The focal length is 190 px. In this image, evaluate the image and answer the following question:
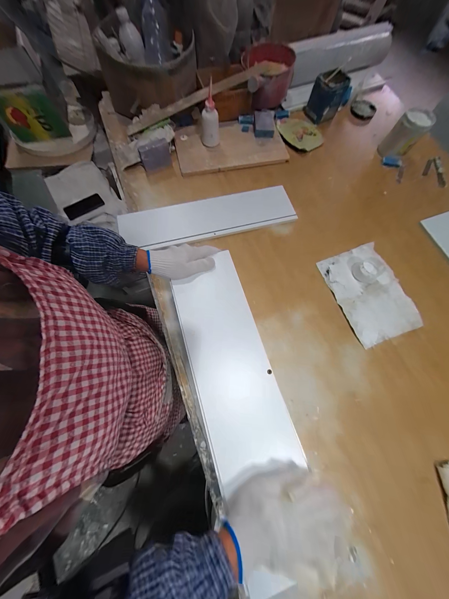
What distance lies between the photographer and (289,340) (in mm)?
511

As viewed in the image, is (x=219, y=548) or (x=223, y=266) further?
(x=223, y=266)

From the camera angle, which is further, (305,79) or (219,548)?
(305,79)

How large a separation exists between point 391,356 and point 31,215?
814 mm

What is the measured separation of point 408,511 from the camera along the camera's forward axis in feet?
1.311

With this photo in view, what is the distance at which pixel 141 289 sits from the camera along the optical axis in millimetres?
1291

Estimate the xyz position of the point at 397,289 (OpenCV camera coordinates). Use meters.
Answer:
(0.505, -0.029, 0.559)

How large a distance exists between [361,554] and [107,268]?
0.756 metres

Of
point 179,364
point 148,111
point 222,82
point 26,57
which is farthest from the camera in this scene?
point 26,57

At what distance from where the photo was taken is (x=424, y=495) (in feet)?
1.358

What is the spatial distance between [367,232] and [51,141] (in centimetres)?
154.0

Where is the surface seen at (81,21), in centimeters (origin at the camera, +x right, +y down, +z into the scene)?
(-57.6, -111.5, 77.2)

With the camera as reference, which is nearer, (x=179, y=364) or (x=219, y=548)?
(x=219, y=548)

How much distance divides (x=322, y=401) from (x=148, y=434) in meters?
0.394

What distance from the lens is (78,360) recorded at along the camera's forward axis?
181 millimetres

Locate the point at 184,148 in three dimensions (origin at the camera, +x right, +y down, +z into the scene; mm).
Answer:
(-151, -571, 728)

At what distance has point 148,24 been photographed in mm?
640

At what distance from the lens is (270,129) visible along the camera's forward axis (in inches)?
28.59

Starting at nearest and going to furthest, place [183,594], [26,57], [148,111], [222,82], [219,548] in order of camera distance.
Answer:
[183,594] → [219,548] → [222,82] → [148,111] → [26,57]

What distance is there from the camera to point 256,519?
268mm

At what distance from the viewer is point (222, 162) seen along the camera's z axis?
2.238ft

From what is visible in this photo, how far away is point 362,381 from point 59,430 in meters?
0.593

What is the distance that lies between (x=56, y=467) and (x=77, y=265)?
290 mm
